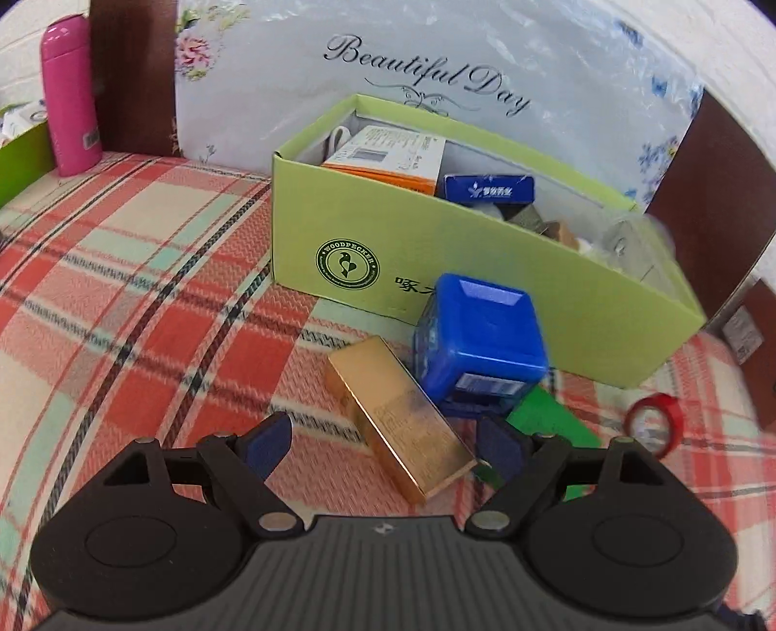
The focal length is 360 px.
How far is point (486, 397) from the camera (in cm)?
16.9
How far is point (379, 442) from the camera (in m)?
0.16
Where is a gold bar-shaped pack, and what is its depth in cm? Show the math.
Location: (408, 435)
Edges: (364, 437), (425, 393)
Size in the image = sqrt((425 - 364)^2 + (437 - 393)^2) = 75 px
Real size ≈ 3.5 cm
Depth = focal length * real size / size in the image = 360 * 3.5 / 75 = 16.8 cm
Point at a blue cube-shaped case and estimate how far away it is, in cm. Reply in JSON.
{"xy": [480, 356], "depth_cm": 15.0}
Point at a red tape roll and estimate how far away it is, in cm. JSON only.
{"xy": [667, 404], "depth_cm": 18.2}
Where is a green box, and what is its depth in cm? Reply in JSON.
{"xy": [607, 327], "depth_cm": 19.1}
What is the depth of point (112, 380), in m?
0.15
